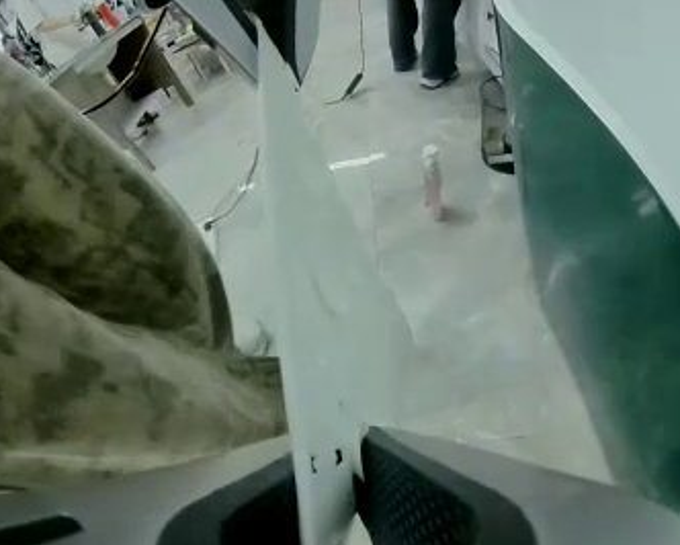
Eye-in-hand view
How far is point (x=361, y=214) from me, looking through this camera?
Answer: 106.7 centimetres.
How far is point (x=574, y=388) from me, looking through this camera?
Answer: 63.6 centimetres.
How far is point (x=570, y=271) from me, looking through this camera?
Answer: 51.9 centimetres.
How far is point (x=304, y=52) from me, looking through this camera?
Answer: 18.1 centimetres.
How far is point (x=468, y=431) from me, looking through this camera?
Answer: 66.6 centimetres.
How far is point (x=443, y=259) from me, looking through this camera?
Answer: 90.5 centimetres.
